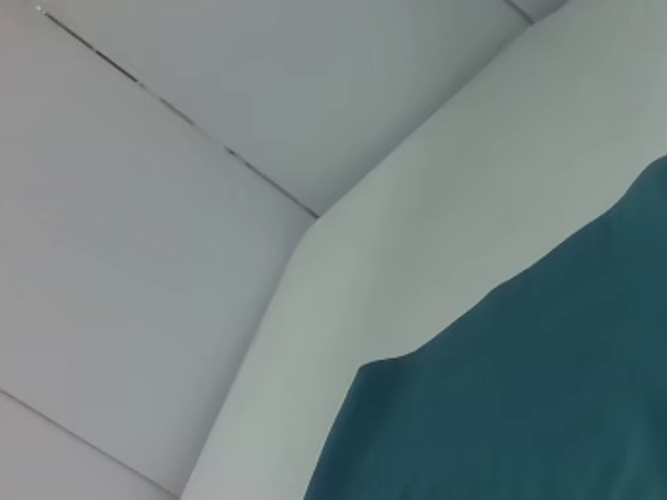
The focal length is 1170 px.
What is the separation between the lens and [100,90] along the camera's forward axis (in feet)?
3.99

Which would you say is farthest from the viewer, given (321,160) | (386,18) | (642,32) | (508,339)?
(321,160)

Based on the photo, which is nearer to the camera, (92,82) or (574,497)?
(574,497)

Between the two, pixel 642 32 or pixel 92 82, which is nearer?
pixel 642 32

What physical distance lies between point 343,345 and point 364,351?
5.6cm

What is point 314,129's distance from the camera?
1.22 m

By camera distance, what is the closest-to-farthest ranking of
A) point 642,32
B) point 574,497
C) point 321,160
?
point 574,497 < point 642,32 < point 321,160

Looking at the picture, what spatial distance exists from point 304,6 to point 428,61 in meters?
0.12

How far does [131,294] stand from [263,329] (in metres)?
0.13

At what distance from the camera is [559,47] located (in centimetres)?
95.7

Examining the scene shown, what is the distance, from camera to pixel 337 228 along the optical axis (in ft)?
3.95

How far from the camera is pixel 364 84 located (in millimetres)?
1161

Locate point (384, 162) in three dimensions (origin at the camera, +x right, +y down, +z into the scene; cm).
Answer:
(5.2, -9.0, 122.0)

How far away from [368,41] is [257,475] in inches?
17.02

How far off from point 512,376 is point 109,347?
56.6 cm

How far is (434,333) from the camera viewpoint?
787 mm

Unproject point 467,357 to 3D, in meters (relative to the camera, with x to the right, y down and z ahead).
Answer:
(0.081, 0.065, 0.710)

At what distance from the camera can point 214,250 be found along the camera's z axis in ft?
4.02

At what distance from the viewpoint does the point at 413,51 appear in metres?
1.12

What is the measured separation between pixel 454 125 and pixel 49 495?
47.8cm

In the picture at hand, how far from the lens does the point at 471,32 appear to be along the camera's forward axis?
108.4cm

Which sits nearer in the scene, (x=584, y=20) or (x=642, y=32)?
(x=642, y=32)

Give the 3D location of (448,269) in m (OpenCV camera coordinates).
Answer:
(0.082, 0.014, 0.845)
